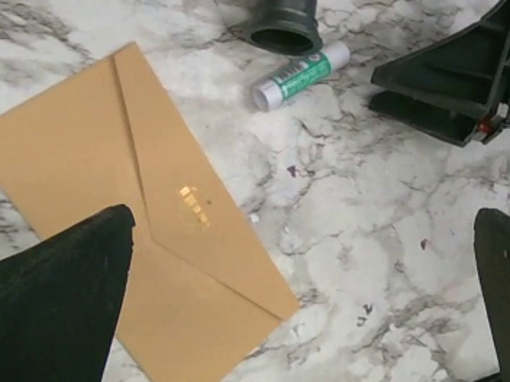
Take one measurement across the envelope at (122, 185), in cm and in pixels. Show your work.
Physical size ≈ 21.9 cm
Edge pixels: (48, 90), (251, 350)
Size in pixels = √((251 - 48)² + (350 - 90)²) = 330 px
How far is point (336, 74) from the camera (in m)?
0.448
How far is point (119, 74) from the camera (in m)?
0.347
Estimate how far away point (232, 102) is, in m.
0.395
